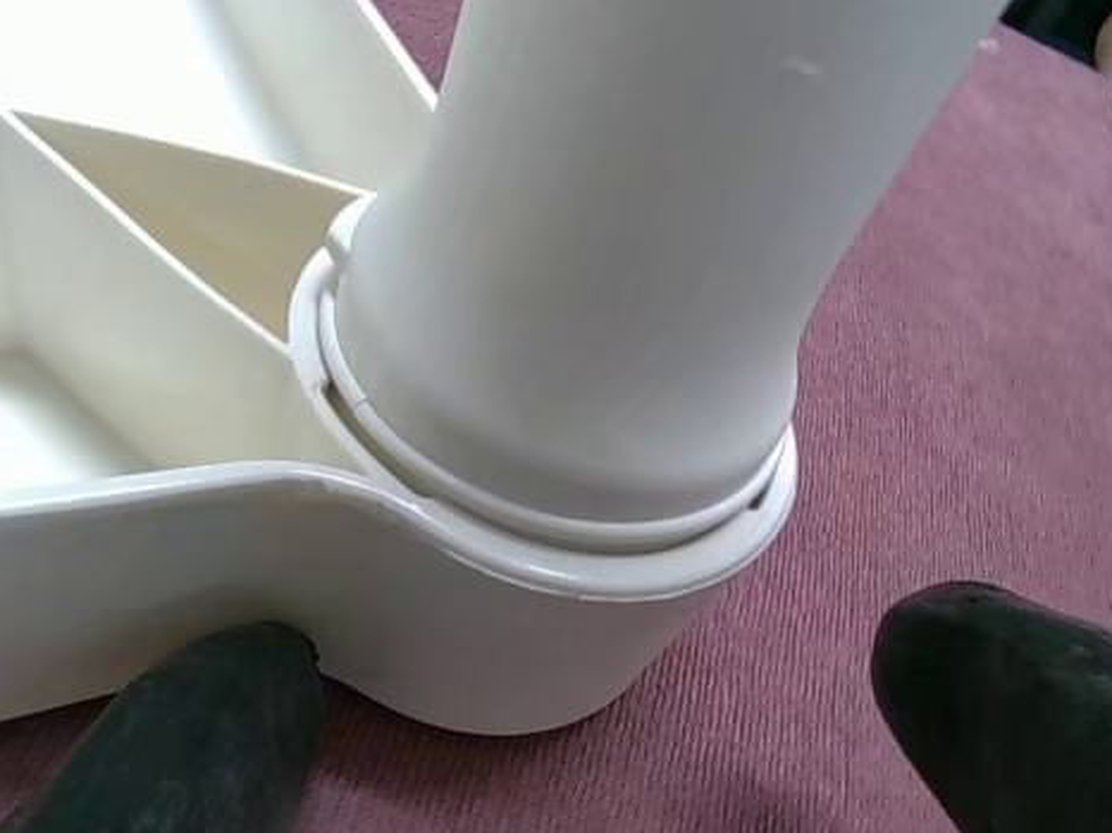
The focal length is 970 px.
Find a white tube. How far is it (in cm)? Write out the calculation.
Pixel: (581, 294)
Opposite edges: (439, 109), (816, 293)
Size in pixels = sqrt((816 - 439)**2 + (293 - 109)**2) = 420 px
Actual size ~ 3.2 cm
Distance from the camera = focal length * actual size / size in pixels = 970 * 3.2 / 420 = 7.4 cm
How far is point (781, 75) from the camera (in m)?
0.059
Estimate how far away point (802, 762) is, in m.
0.128
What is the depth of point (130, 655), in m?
0.089
